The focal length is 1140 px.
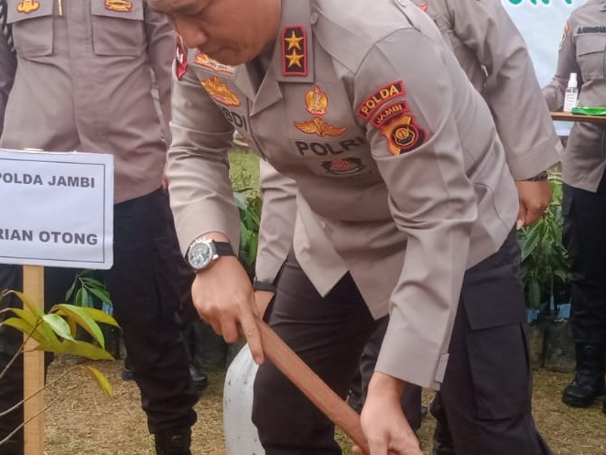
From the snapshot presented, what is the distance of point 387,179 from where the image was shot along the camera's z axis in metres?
2.12

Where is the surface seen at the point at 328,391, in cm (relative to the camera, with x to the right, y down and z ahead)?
(5, 33, 231)

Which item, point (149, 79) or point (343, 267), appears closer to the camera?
point (343, 267)

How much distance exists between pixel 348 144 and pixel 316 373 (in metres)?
0.58

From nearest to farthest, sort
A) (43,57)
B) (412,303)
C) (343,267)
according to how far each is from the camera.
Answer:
(412,303)
(343,267)
(43,57)

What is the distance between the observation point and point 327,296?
257 centimetres

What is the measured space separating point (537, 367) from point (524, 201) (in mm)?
2013

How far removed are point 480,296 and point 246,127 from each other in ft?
1.98

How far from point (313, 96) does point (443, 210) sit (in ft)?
1.09

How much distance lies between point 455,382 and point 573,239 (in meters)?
2.87

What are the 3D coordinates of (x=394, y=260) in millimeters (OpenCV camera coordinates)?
(193, 71, 2424)

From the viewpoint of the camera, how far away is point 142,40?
12.1 ft

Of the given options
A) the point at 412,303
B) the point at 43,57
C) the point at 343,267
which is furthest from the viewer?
the point at 43,57

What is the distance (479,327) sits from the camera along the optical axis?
2.36 meters

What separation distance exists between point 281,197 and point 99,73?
79 cm

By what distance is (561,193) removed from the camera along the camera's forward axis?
5968 millimetres

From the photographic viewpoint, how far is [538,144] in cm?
359

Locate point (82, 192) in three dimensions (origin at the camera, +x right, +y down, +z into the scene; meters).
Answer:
(-0.55, -0.09, 2.81)

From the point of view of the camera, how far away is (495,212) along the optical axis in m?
2.42

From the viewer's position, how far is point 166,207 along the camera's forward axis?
12.0 ft

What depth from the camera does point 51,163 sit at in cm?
280

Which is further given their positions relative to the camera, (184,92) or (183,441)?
(183,441)
